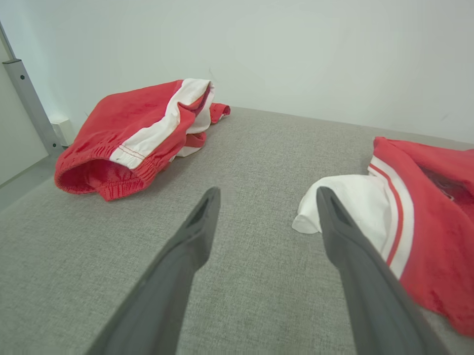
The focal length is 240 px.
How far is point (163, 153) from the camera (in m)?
0.237
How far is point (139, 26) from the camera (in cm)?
60.2
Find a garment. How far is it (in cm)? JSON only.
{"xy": [143, 128], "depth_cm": 23.3}
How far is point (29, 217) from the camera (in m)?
0.233
